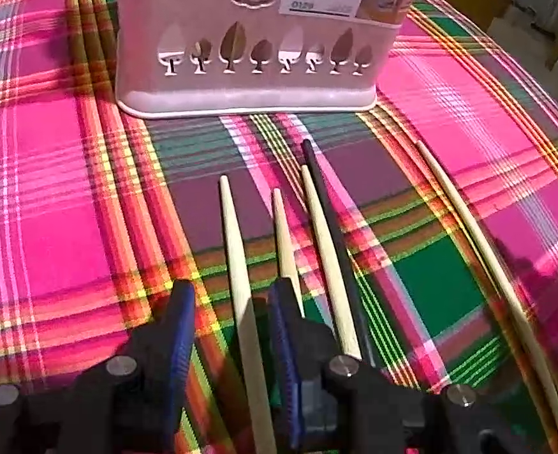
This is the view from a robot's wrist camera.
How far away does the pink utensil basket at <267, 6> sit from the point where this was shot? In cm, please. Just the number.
14.6
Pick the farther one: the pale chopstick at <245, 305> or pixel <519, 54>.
pixel <519, 54>
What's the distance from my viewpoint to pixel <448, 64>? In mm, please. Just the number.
276
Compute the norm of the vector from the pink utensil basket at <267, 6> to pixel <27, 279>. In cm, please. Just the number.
14.4
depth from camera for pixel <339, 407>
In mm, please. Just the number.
76
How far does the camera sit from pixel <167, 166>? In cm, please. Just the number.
16.1
